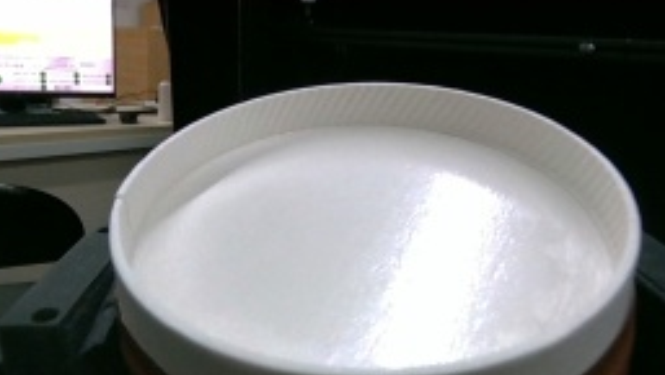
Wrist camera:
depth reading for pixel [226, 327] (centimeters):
6.8
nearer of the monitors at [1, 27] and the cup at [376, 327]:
cup
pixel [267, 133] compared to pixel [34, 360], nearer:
pixel [34, 360]
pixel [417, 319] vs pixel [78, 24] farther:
pixel [78, 24]
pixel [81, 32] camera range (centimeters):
175.4
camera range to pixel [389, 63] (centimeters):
134.7
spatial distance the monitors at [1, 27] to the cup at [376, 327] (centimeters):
188.6
